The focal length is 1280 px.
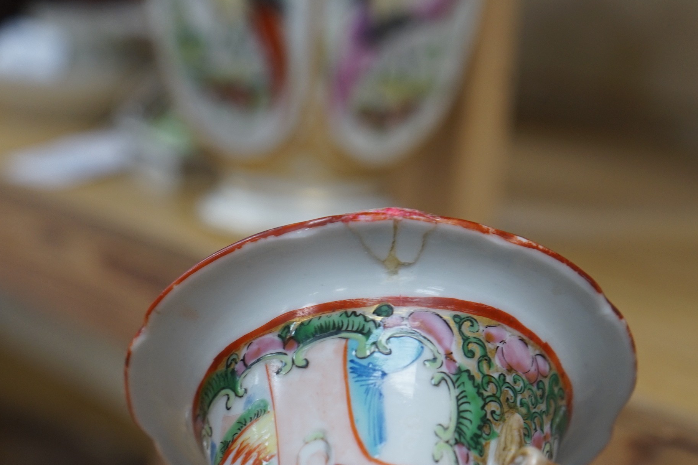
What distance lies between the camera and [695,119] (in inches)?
49.3

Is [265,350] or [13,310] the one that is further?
[13,310]

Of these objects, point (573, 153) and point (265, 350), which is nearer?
point (265, 350)

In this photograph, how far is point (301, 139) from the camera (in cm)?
73

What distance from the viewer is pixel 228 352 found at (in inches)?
13.9

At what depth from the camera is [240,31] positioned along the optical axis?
2.30ft

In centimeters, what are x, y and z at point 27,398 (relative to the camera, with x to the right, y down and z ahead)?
(-40, 21, 160)

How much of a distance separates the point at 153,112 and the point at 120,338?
0.20m

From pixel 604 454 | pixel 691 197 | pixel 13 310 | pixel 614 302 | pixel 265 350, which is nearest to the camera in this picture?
pixel 265 350

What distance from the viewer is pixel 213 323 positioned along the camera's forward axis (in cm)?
35

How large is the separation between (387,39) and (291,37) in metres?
0.05

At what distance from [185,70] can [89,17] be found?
1.41ft

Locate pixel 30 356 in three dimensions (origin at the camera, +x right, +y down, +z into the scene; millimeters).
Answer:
(-456, 178, 1842)

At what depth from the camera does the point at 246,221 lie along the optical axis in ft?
2.51

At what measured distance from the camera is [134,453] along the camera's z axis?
4.64 feet

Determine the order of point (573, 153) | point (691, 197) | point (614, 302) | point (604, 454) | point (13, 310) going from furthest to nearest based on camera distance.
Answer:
1. point (13, 310)
2. point (573, 153)
3. point (691, 197)
4. point (614, 302)
5. point (604, 454)

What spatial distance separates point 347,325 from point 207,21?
0.41 metres

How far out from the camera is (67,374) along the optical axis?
1.78m

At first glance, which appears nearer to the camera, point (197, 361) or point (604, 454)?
point (197, 361)

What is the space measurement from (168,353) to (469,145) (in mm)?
430

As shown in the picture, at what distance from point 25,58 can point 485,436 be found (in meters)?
0.85

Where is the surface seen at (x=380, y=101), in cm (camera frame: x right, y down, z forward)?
(2, -7, 72)

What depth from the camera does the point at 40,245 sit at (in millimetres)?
858
